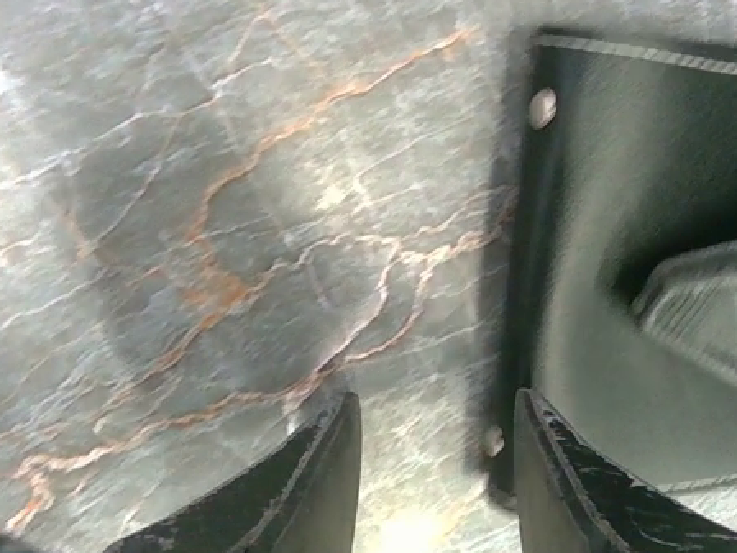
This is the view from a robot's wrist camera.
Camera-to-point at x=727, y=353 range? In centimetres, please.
13.9

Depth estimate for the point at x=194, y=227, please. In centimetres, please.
13.2

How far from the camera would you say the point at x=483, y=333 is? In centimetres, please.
15.8

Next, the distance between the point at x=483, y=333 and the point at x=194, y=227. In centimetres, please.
6.6

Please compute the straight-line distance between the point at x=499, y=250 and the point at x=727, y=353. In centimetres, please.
5.2

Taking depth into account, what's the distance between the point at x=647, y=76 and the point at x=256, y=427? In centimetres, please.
10.5

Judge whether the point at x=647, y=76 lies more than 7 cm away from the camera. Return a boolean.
true

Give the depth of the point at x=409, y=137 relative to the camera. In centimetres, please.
14.0

